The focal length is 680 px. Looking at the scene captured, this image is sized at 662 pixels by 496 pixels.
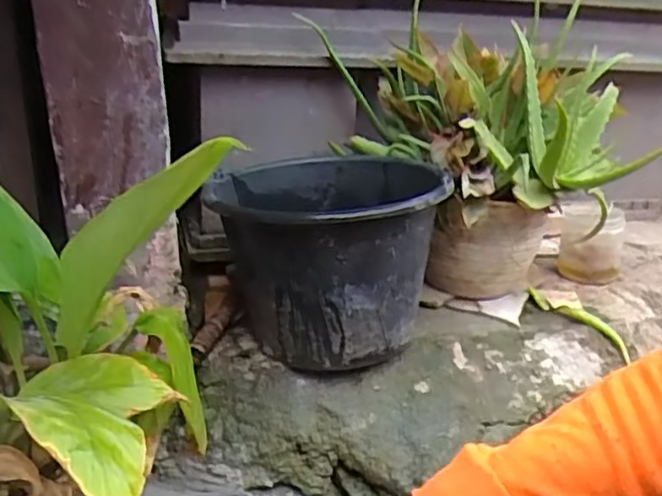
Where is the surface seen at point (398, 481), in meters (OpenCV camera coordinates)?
(0.073, 0.252, 0.729)

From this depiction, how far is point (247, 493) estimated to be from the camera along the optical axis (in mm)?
756

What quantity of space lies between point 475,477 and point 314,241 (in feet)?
1.133

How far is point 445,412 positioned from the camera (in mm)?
777

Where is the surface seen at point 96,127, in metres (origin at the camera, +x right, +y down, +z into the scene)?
(-0.247, -0.127, 0.711)

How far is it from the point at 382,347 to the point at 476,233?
0.212 meters

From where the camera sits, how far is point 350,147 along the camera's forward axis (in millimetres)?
938

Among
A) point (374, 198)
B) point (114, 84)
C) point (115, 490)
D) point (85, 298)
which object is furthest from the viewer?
point (374, 198)

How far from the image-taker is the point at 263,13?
96.1cm

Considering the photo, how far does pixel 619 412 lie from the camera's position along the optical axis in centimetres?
40.4

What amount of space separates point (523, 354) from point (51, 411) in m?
0.630

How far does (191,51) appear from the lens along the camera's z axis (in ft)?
3.149

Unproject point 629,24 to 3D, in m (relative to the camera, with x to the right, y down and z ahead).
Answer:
(0.536, -0.401, 1.214)

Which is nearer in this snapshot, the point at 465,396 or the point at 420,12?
the point at 465,396

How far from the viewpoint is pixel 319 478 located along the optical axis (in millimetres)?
763

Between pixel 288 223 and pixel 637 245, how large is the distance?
0.788m

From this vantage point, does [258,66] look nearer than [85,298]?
No

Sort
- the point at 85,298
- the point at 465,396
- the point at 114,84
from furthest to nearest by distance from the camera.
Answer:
1. the point at 465,396
2. the point at 114,84
3. the point at 85,298

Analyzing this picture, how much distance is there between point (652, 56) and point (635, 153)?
187 millimetres

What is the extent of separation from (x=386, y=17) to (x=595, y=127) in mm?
404

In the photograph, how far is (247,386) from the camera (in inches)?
31.30

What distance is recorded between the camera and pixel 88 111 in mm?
707

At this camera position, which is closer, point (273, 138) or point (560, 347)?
point (560, 347)
